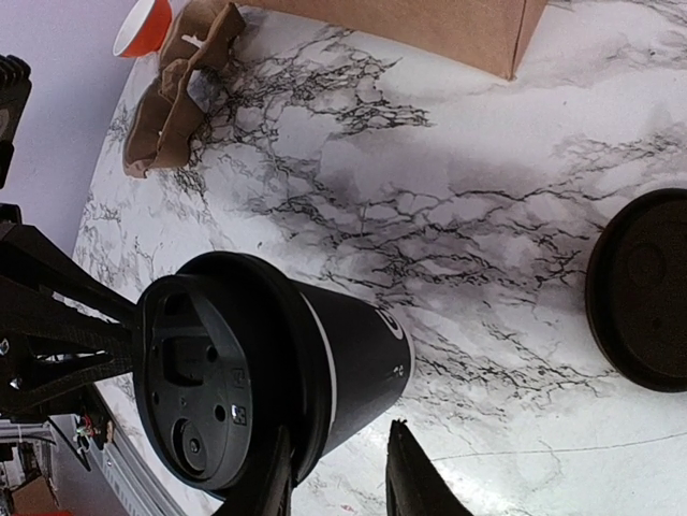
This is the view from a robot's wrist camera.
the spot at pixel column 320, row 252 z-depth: 9.2 inches
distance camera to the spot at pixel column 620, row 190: 5.5 inches
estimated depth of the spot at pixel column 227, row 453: 3.6 inches
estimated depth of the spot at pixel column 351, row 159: 9.1 inches
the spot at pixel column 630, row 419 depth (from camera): 4.8 inches
